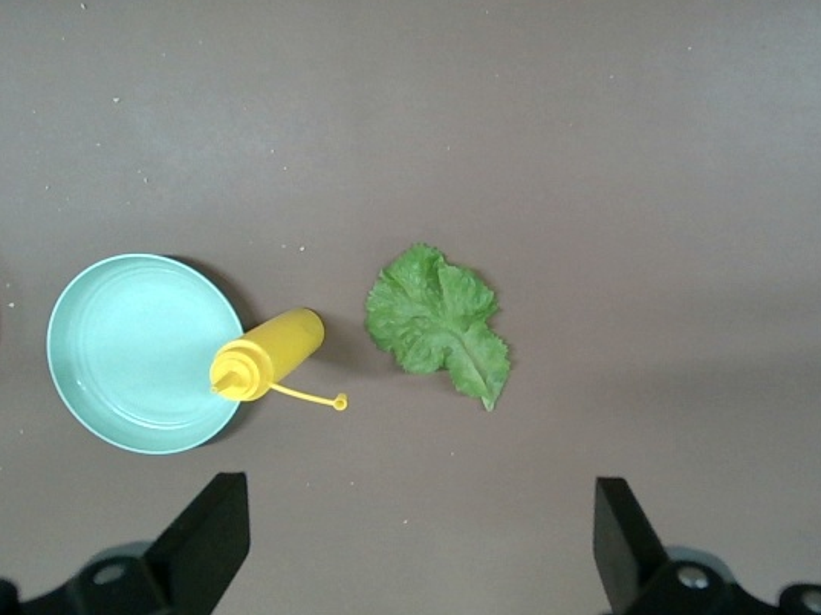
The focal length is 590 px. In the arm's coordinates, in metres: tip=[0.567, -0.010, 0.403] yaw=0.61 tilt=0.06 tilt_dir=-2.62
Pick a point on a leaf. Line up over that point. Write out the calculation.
Leaf: at (428, 306)
Spot straight below the gripper: (474, 293)
Error right in the image ≈ -0.042 m
Error up in the image ≈ -0.013 m
Image right, in the arm's axes = (cos(yaw), sin(yaw)) = (cos(0.61), sin(0.61)) = (0.820, 0.573)
Image up, in the arm's axes = (-sin(yaw), cos(yaw)) = (-0.573, 0.820)
Move = error right × image right + error up × image up = -0.042 × (0.820, 0.573) + (-0.013) × (-0.573, 0.820) = (-0.027, -0.035) m
Goal = tip + move = (0.567, -0.010) + (-0.027, -0.035) = (0.540, -0.045) m
Length of the move = √((-0.027)² + (-0.035)²) = 0.044 m
Lined up before the move (within 0.02 m)? 0.044 ≥ 0.02, so no
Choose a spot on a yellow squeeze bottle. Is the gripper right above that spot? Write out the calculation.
Yellow squeeze bottle: at (249, 364)
Spot straight below the gripper: (474, 293)
Error right in the image ≈ -0.159 m
Error up in the image ≈ -0.033 m
Image right, in the arm's axes = (cos(yaw), sin(yaw)) = (cos(0.61), sin(0.61)) = (0.820, 0.573)
Image up, in the arm's axes = (-sin(yaw), cos(yaw)) = (-0.573, 0.820)
Move = error right × image right + error up × image up = -0.159 × (0.820, 0.573) + (-0.033) × (-0.573, 0.820) = (-0.111, -0.118) m
Goal = tip + move = (0.567, -0.010) + (-0.111, -0.118) = (0.456, -0.128) m
Length of the move = √((-0.111)² + (-0.118)²) = 0.162 m
Lined up (within 0.02 m)? 0.162 ≥ 0.02, so no
